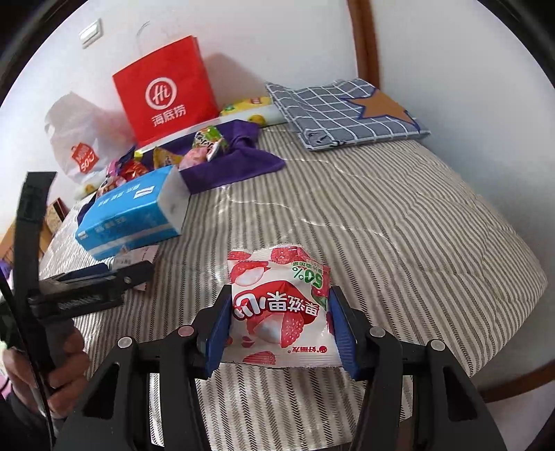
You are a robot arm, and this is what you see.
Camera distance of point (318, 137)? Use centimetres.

Approximately 29.2 centimetres.

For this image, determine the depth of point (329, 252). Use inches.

I'd estimate 7.0 inches.

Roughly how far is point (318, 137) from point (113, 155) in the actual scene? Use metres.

That's roughly 0.522 metres.

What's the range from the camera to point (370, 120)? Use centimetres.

Approximately 32.7 centimetres.

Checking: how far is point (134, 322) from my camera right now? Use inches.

I'd estimate 6.0 inches.

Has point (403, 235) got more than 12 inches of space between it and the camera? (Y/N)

N

